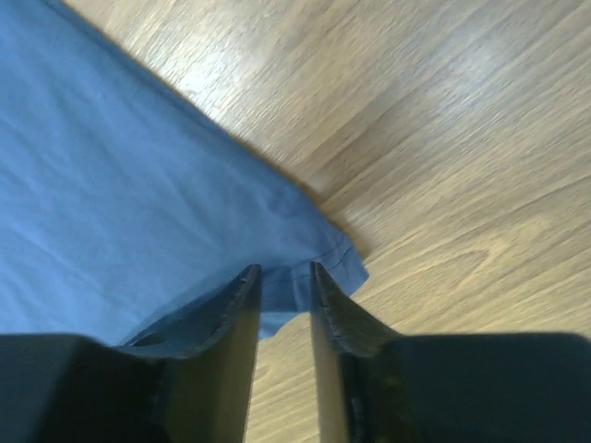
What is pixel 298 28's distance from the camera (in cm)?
12.8

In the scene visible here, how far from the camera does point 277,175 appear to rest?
159 mm

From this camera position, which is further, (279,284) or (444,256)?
(279,284)

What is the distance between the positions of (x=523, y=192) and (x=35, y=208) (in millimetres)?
230

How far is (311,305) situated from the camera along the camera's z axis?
13.7 cm

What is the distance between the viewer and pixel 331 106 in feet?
0.465

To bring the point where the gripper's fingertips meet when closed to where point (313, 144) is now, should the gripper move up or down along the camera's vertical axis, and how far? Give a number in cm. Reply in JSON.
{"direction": "up", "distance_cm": 5.2}

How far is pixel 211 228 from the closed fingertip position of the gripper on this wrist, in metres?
0.050

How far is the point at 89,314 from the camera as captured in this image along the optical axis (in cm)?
22.4

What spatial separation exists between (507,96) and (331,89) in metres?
0.065

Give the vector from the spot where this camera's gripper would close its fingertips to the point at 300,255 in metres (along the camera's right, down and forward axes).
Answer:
(0.007, -0.004, 0.031)

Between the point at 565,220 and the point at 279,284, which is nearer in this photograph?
the point at 565,220

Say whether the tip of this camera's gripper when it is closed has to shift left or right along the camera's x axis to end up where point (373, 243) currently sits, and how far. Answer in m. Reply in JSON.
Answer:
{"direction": "right", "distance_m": 0.041}

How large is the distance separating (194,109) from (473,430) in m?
0.146

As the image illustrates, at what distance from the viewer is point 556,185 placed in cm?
14.9

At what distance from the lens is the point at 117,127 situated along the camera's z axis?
15.5 cm

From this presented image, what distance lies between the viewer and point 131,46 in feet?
0.450

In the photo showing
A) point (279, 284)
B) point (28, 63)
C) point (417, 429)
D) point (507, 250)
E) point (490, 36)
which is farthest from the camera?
point (279, 284)

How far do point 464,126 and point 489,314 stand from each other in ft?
0.346

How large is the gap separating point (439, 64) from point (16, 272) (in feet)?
0.802

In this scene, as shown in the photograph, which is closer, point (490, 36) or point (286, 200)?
point (490, 36)

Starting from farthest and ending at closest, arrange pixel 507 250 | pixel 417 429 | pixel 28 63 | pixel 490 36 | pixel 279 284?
pixel 279 284 → pixel 507 250 → pixel 28 63 → pixel 490 36 → pixel 417 429

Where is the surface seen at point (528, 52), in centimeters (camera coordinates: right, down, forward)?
(8.0, -6.0, 12.5)

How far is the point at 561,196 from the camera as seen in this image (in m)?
0.151

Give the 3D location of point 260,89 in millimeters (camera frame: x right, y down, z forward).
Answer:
(-14, -52, 141)

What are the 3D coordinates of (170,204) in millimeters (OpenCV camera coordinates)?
(-60, -9, 174)

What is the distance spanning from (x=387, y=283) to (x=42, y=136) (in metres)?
0.176
